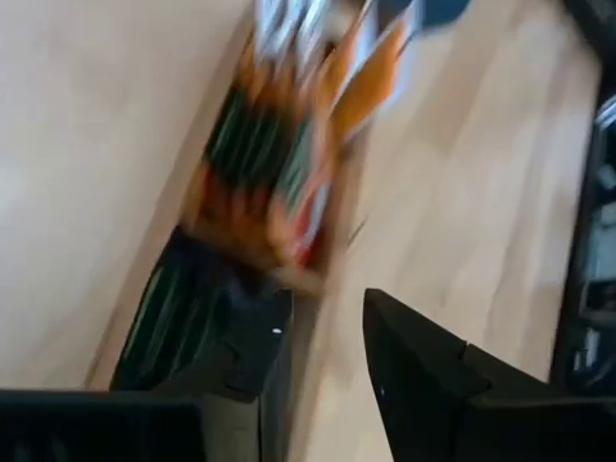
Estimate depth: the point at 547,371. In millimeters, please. 377
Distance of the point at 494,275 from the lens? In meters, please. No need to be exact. 0.36
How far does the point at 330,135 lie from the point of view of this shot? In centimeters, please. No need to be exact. 20
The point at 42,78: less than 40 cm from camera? yes
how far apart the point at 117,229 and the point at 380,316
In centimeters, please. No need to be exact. 14
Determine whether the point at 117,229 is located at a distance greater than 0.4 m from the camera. no
